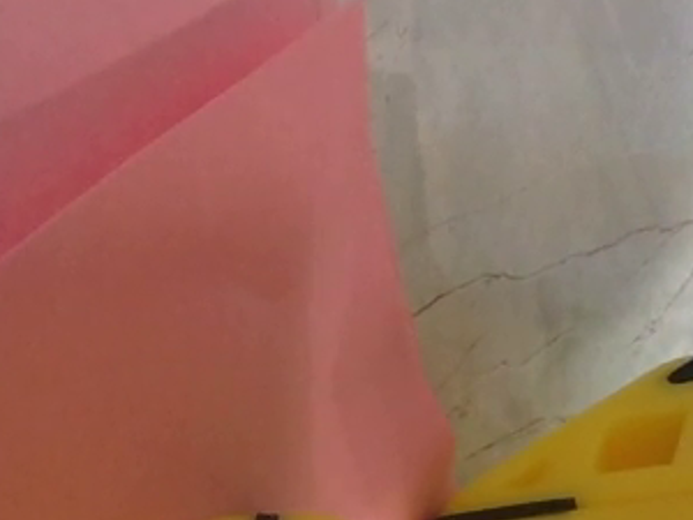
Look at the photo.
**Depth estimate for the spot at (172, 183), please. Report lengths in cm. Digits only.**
7.5

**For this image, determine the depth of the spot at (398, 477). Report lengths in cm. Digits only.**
10.8

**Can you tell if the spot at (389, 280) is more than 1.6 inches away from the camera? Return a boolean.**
True

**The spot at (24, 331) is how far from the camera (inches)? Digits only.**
2.7

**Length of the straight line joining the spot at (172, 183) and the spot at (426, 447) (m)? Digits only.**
0.052

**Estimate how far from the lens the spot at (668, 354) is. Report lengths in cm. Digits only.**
15.7

